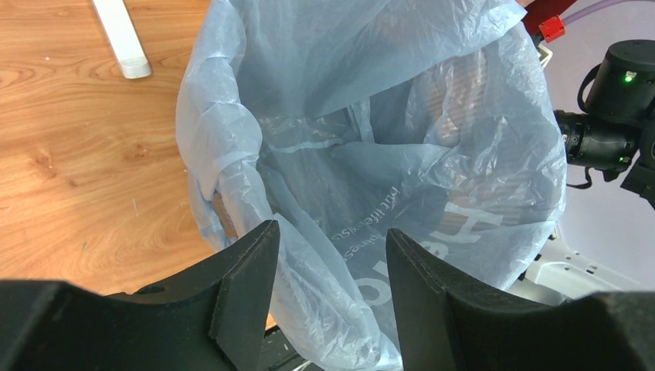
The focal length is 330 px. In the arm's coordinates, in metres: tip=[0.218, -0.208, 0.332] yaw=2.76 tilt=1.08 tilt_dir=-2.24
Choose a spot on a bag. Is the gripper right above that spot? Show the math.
Bag: at (367, 125)
Spot straight below the gripper: (220, 230)
Error right in the picture ≈ 0.142 m
Error up in the picture ≈ 0.127 m
Picture right, in the arm's axes = (cos(yaw), sin(yaw)) = (cos(2.76), sin(2.76)) = (-0.928, 0.372)
Picture up, in the arm's axes = (-sin(yaw), cos(yaw)) = (-0.372, -0.928)
Move = error right × picture right + error up × picture up = 0.142 × (-0.928, 0.372) + 0.127 × (-0.372, -0.928) = (-0.179, -0.065) m
New position = tip + move = (0.218, -0.208) + (-0.179, -0.065) = (0.039, -0.273) m
Distance to move = √((-0.179)² + (-0.065)²) = 0.190 m
Lined up (within 0.02 m)? 0.190 ≥ 0.02, so no
